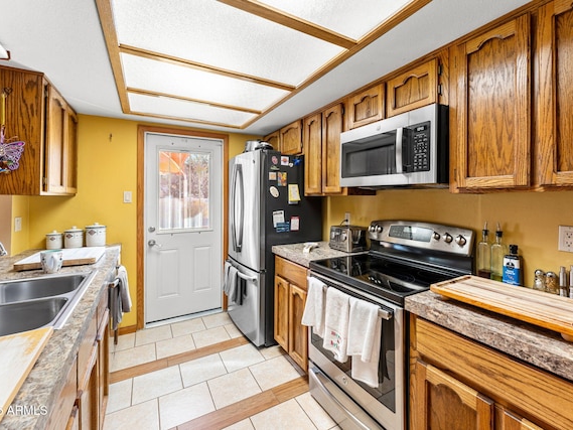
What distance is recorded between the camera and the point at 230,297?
9.07 ft

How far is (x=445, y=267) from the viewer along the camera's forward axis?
165cm

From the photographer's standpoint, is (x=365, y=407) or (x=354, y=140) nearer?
(x=365, y=407)

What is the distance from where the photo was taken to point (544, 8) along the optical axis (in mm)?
1050

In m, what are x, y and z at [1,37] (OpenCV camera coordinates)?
(-1.33, -0.83, 1.38)

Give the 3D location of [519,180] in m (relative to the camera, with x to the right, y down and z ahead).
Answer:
(0.96, -0.14, 1.12)

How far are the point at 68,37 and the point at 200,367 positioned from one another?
2.21 meters

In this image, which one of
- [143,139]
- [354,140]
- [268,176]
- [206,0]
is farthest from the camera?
[143,139]

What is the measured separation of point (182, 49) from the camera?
1488 millimetres

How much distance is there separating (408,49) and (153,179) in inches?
100

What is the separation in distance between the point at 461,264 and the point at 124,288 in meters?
2.29

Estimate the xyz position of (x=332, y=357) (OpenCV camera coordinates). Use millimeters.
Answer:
(282, 860, 1690)

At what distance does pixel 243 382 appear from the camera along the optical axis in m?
2.03

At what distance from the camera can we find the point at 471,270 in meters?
1.51

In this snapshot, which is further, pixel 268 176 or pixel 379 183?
pixel 268 176

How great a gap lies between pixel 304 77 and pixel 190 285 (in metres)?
2.41

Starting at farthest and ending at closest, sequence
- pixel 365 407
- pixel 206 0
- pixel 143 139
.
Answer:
pixel 143 139, pixel 365 407, pixel 206 0

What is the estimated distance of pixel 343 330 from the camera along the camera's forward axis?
1.46 m

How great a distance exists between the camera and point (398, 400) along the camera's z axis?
1240 mm

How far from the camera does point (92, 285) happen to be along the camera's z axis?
1.44 metres

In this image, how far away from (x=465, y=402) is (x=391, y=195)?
1.39m

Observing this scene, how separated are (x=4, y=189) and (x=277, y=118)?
196cm

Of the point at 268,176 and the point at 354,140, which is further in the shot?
the point at 268,176
